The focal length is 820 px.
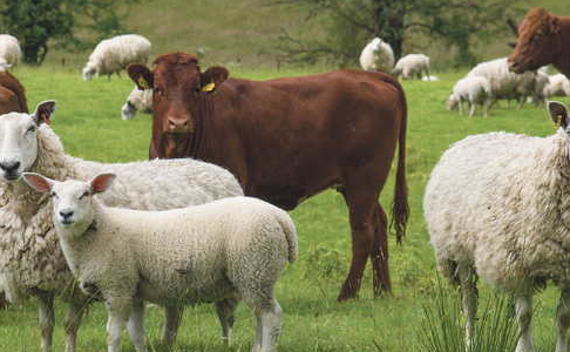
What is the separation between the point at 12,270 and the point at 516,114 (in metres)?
16.4

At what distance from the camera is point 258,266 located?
5.15m

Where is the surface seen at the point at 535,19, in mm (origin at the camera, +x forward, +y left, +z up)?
(13932, -4247, 2656)

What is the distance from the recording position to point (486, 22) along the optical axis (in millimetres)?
38692

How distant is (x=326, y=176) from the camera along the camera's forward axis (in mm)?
8680

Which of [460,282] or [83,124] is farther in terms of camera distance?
[83,124]

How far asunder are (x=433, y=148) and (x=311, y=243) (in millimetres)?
5031

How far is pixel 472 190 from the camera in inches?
244

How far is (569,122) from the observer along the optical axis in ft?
18.0

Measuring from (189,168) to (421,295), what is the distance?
318cm

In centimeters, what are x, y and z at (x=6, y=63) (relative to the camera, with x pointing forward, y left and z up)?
(2312, 784, 315)

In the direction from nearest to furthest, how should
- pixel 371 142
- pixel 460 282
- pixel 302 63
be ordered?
1. pixel 460 282
2. pixel 371 142
3. pixel 302 63

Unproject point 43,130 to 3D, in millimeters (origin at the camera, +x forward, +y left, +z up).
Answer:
(5945, 1743, 327)

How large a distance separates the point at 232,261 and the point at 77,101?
47.9 feet

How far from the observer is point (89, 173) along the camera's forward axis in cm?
610

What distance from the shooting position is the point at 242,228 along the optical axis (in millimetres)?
5132

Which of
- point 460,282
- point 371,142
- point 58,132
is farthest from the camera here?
point 58,132

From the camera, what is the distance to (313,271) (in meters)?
9.88

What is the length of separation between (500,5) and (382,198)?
28.1 m

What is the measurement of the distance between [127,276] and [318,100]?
13.4 feet

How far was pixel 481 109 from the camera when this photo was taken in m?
21.0

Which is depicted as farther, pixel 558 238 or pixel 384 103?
pixel 384 103

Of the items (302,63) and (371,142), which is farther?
(302,63)
